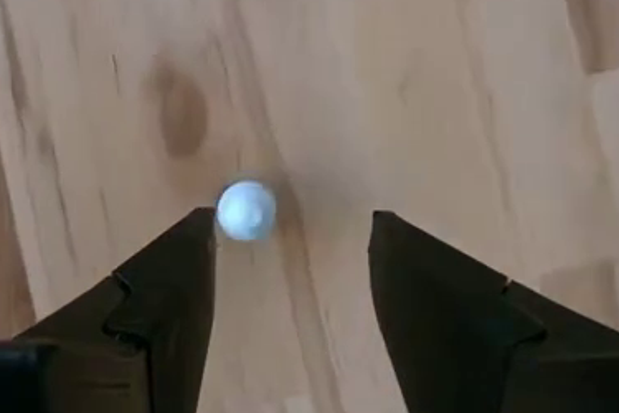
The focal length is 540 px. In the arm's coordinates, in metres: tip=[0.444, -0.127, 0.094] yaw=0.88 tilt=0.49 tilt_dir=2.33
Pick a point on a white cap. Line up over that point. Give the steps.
White cap: at (248, 210)
Spot straight below the gripper: (268, 230)
Offset right in the image ~ -0.010 m
Offset up in the image ~ 0.006 m
Image right, in the arm's axes = (cos(yaw), sin(yaw)) = (cos(0.88), sin(0.88)) = (0.637, 0.771)
Image up, in the arm's axes = (-sin(yaw), cos(yaw)) = (-0.771, 0.637)
Move = offset right * image right + offset up * image up = -0.010 * (0.637, 0.771) + 0.006 * (-0.771, 0.637) = (-0.011, -0.004) m
Goal = tip + move = (0.444, -0.127) + (-0.011, -0.004) = (0.433, -0.131) m
Distance to move = sqrt((-0.011)**2 + (-0.004)**2) = 0.012 m
Lined up before the move (within 0.02 m)? 0.012 < 0.02, so yes
